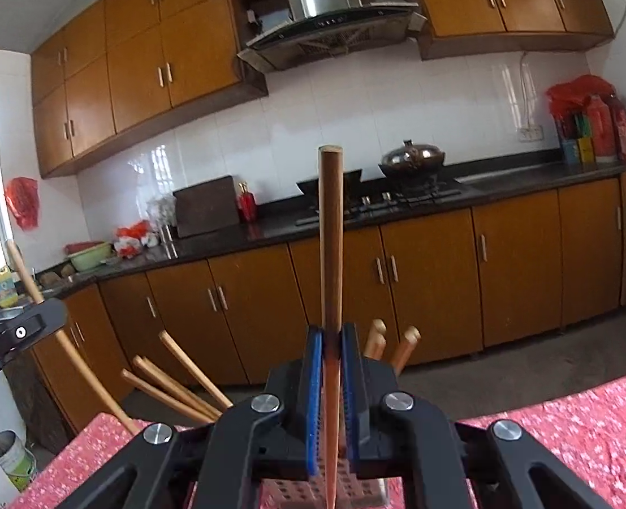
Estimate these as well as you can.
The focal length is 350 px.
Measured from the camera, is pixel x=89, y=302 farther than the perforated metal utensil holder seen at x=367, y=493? yes
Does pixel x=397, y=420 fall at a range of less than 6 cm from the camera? no
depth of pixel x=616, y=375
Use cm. 95.1 cm
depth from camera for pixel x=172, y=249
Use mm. 1786 mm
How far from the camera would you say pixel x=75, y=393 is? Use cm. 134.0 cm
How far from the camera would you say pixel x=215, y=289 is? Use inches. 60.8 in
